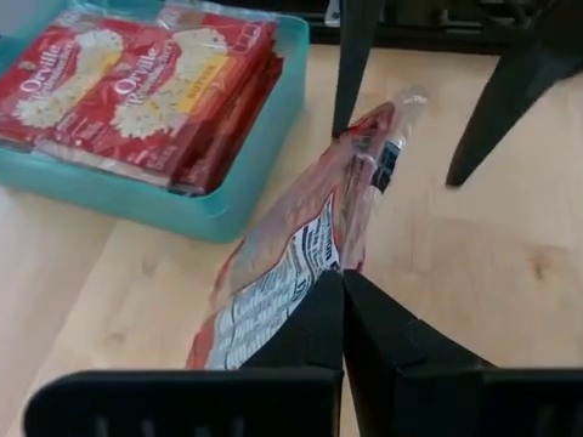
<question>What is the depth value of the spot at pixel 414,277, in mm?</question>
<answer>That's 255 millimetres.</answer>
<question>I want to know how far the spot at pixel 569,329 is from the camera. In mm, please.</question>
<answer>The spot at pixel 569,329 sits about 227 millimetres away.</answer>
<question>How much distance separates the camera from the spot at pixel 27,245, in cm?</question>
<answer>It's 30.1 centimetres away.</answer>
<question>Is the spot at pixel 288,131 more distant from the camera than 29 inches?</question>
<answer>No.</answer>
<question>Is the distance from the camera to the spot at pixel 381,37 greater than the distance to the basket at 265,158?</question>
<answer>Yes.</answer>
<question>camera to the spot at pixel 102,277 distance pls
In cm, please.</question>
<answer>27.9 centimetres.</answer>
